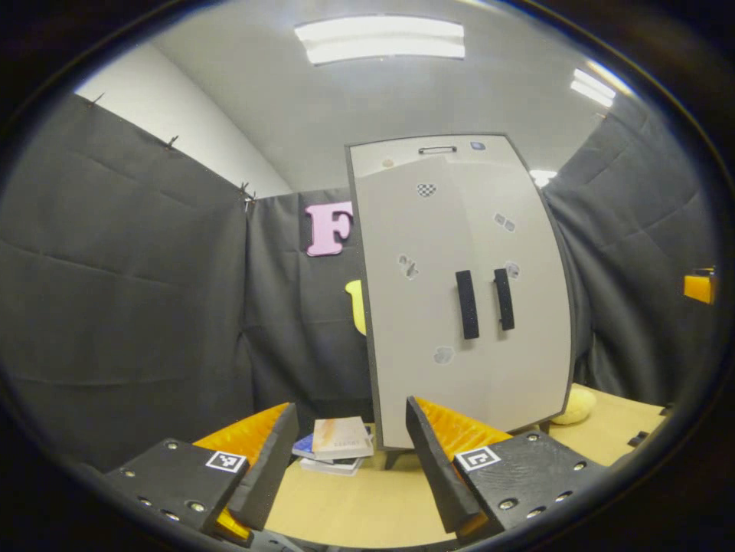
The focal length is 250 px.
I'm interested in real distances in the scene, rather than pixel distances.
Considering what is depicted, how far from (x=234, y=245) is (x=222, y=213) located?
8.02 inches

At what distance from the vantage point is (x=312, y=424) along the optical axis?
3.091 feet

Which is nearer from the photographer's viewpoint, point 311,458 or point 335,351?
point 311,458

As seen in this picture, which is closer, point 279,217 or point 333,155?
point 279,217

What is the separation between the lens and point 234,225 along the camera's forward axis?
3.718 feet

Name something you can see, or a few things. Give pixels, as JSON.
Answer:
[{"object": "tabletop", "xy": [359, 507]}, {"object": "cabinet", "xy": [462, 291]}]

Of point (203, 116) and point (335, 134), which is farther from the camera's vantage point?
point (335, 134)

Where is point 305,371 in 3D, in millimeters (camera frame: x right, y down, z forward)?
(-269, 487, 998)

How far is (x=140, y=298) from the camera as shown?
533mm

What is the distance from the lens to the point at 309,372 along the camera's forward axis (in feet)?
3.27

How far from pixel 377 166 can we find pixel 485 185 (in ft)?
1.02

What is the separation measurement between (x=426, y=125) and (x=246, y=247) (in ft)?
6.93

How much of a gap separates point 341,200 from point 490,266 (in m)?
1.01

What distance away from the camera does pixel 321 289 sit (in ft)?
3.69

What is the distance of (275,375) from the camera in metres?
0.98

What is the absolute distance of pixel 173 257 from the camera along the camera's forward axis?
2.336ft

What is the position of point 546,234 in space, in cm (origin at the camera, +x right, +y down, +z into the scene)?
(48.1, -12.4, 51.9)

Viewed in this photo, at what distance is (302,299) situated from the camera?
110.3cm
